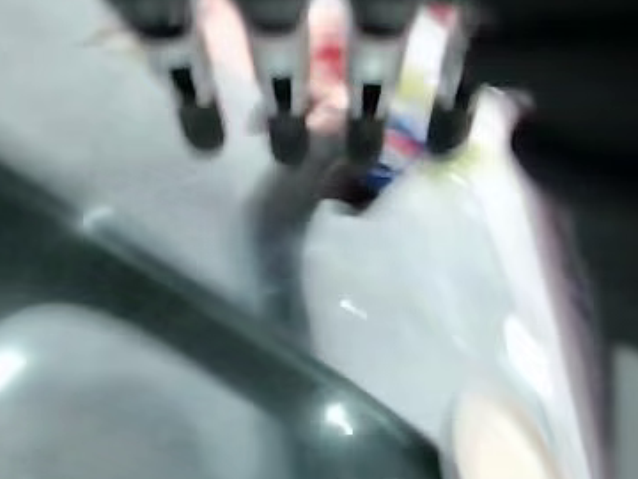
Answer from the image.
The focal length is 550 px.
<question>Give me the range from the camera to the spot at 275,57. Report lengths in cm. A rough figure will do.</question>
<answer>It's about 13 centimeters away.</answer>
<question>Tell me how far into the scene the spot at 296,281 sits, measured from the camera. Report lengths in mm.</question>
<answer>499 millimeters or so.</answer>
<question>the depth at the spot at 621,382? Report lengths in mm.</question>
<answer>Approximately 61 millimeters.</answer>
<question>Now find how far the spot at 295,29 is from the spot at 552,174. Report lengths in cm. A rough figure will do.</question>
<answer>~7 centimeters</answer>
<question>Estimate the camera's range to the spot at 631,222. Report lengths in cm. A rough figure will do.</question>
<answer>Close to 5 centimeters.</answer>
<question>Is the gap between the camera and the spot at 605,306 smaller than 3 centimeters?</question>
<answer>Nope.</answer>
